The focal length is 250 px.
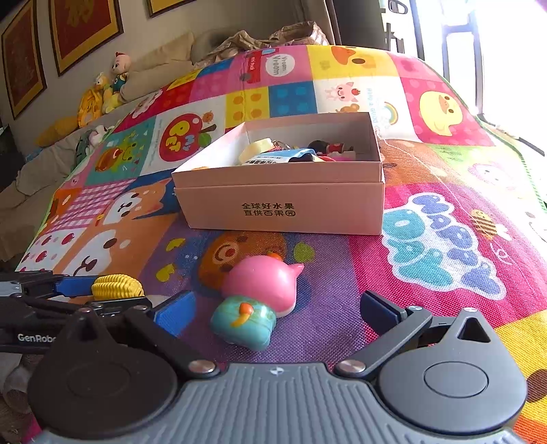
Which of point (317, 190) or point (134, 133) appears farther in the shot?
point (134, 133)

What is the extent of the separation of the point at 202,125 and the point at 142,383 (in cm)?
57.6

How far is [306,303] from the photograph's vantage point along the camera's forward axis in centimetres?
17.3

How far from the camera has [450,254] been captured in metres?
0.173

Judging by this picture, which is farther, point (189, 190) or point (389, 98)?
point (389, 98)

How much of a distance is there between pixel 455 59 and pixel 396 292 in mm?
3283

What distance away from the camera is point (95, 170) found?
0.548 metres

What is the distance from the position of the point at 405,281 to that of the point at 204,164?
0.816 feet

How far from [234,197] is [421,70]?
22.51 inches

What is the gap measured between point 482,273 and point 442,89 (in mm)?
527

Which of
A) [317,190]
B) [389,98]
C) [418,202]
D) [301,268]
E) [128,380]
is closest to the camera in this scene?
[128,380]

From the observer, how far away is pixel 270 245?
232mm

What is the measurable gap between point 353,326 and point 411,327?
0.082m

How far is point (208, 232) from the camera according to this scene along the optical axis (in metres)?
0.267

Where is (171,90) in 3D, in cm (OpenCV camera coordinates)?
(-29.6, -39.2, 59.0)

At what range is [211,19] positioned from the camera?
3.349 ft

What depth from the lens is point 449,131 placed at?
17.19 inches

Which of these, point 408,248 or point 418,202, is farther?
point 418,202

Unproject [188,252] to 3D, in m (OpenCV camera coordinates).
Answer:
(-0.088, 0.022, 0.243)

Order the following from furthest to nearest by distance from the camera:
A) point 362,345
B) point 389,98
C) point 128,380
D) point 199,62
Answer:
point 199,62 > point 389,98 > point 362,345 > point 128,380

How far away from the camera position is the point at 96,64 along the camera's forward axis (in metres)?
1.118

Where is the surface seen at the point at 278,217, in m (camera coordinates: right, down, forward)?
(0.001, -0.011, 0.231)

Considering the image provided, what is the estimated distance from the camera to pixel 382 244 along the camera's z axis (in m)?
0.205
